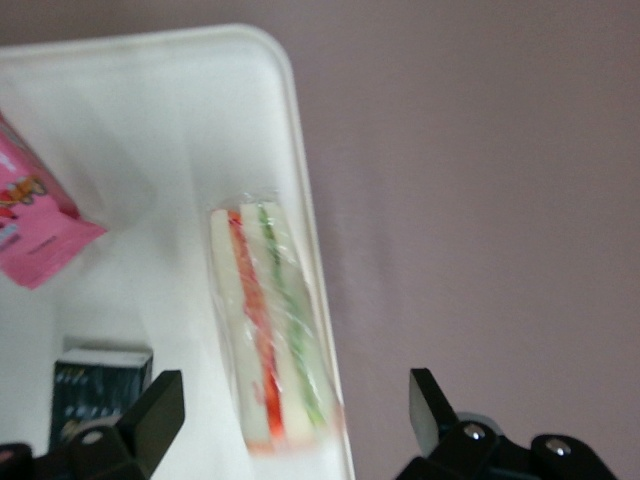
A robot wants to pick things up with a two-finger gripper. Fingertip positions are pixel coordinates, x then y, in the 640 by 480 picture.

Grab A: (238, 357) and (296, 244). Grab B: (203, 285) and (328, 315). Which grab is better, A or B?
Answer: B

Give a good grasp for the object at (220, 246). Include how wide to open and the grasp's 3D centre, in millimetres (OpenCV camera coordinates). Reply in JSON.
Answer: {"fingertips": [[213, 330], [329, 309]], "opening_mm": 76, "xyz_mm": [-34, 52, 251]}

